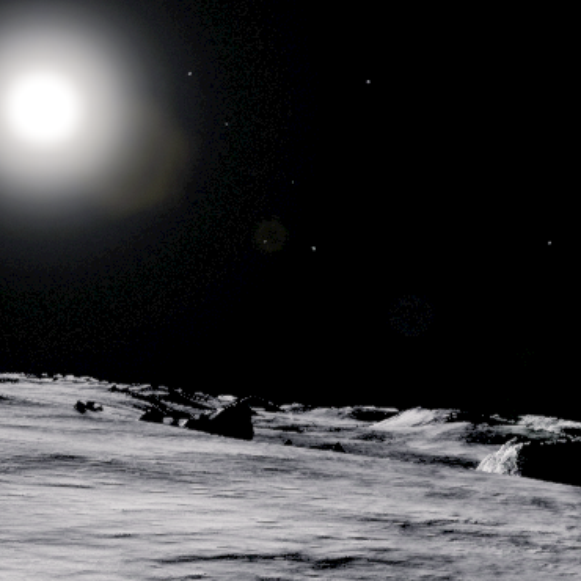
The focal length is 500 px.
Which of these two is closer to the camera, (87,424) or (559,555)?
(559,555)

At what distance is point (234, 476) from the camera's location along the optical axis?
3201 cm

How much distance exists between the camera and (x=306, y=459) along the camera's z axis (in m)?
49.9

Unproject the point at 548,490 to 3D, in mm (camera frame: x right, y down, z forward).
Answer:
(23135, 17886, 43467)

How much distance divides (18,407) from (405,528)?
67576mm

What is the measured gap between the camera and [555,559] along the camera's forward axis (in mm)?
16840

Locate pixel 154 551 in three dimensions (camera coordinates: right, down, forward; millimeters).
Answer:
(-3266, 6491, 13037)

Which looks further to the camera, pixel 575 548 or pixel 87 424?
pixel 87 424

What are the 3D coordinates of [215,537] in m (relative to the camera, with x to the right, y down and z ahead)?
(-2.08, 7.27, 15.26)

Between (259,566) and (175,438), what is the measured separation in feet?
153

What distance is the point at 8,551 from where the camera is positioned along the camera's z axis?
39.5 ft

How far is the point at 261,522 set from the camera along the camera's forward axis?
60.3 feet

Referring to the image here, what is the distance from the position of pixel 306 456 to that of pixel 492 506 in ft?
82.6

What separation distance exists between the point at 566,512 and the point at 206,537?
88.6 ft

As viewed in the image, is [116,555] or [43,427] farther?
[43,427]

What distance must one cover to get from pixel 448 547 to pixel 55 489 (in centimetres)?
1560

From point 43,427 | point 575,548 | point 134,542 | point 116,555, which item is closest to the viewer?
point 116,555

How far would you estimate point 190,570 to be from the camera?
460 inches

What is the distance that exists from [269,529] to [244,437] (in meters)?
65.3

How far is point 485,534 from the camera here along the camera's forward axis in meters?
20.5

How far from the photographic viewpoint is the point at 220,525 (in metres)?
17.2

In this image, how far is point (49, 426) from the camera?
54226 millimetres

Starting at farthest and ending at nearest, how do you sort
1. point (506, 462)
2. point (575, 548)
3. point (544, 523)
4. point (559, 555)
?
point (506, 462) > point (544, 523) > point (575, 548) > point (559, 555)
